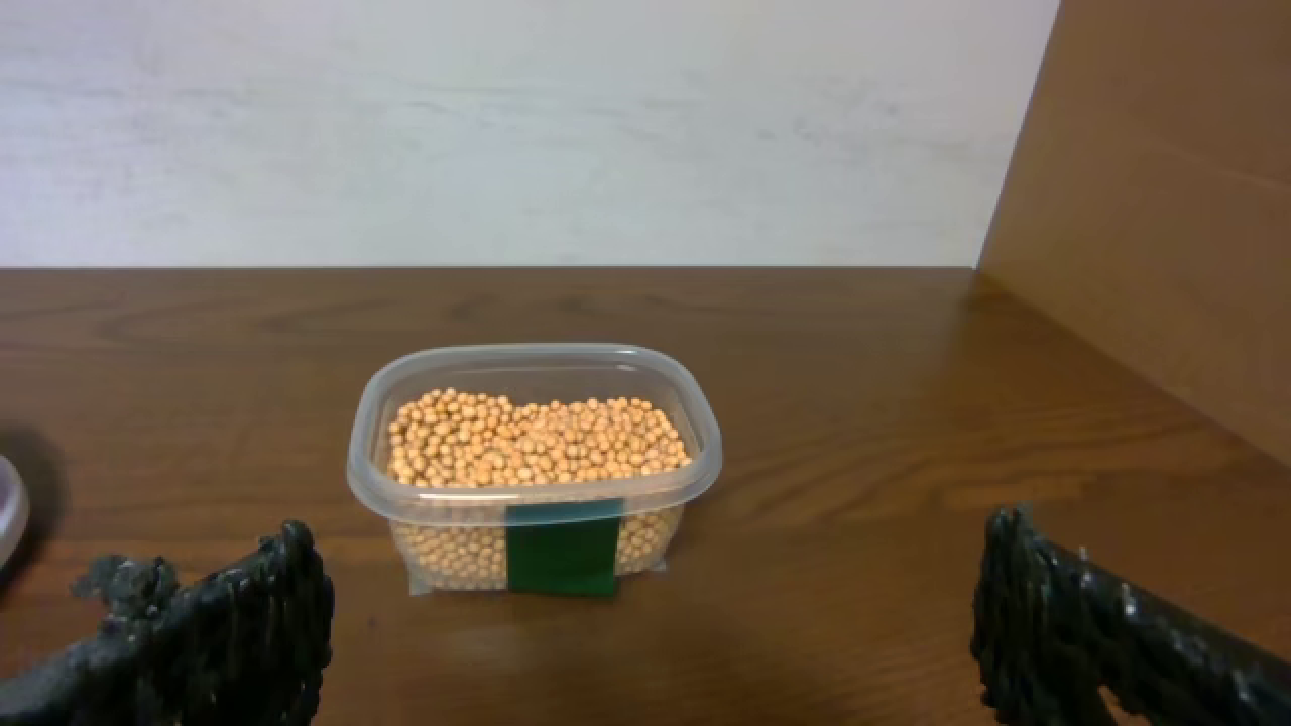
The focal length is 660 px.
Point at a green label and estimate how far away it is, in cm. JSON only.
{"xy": [557, 553], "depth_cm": 27.3}
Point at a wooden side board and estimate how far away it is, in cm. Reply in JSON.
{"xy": [1140, 230], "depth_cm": 54.5}
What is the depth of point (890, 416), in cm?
44.0
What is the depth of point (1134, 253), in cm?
55.2
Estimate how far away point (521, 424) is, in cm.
31.2
